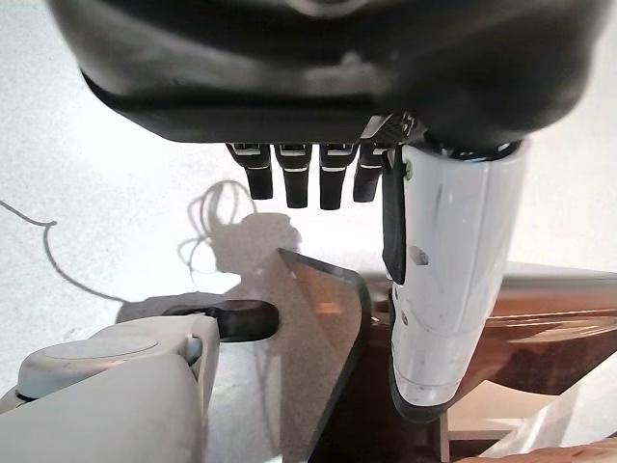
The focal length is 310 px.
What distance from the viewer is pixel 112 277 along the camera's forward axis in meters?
0.477

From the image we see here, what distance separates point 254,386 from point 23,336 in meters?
0.335

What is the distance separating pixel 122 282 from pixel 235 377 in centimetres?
22.9

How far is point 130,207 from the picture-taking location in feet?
1.642

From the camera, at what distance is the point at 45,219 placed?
469 millimetres

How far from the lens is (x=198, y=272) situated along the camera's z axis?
509 millimetres

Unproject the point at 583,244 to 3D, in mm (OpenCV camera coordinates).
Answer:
(631, 40, 745)

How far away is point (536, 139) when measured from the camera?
2.504 ft

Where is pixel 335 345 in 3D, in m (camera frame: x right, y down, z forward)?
(0.030, 0.205, 0.545)

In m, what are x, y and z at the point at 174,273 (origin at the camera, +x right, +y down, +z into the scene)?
(-0.228, 0.073, 0.500)

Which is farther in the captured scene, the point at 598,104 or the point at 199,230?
the point at 598,104

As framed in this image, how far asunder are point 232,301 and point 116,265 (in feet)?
0.603

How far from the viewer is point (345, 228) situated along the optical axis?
0.595m

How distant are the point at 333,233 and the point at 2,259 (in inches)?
19.80

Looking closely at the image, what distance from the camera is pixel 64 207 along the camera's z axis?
0.477 meters

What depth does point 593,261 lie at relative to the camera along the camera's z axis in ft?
2.435

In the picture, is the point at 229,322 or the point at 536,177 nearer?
the point at 229,322

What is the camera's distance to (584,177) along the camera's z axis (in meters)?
0.785

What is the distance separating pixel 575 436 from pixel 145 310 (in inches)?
36.18

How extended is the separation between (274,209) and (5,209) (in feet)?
1.299
